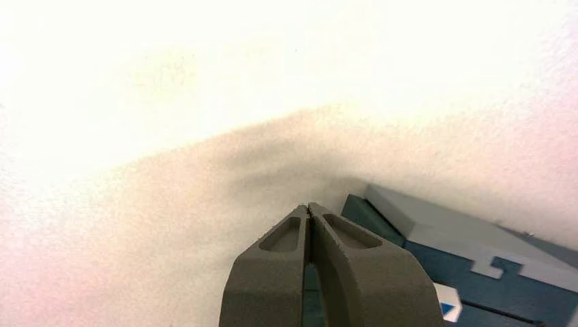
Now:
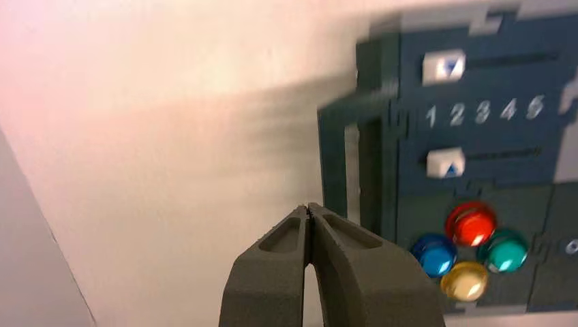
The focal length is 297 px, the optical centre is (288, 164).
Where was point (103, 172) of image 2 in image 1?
out of view
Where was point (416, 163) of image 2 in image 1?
out of view
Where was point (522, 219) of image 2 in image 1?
out of view
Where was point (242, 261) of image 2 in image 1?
on the gripper
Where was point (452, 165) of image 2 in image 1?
out of view
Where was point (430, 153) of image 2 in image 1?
out of view
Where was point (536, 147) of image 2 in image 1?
out of view
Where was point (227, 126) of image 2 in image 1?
out of view
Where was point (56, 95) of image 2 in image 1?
out of view
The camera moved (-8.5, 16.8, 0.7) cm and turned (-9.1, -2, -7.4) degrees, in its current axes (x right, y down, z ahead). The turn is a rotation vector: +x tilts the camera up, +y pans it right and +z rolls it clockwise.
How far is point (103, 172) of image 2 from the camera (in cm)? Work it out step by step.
Match in image 1: out of view, so can't triangulate
Estimated depth ≈ 29.6 cm
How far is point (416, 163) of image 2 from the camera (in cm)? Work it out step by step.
Match in image 1: out of view, so can't triangulate
Estimated depth ≈ 19.7 cm
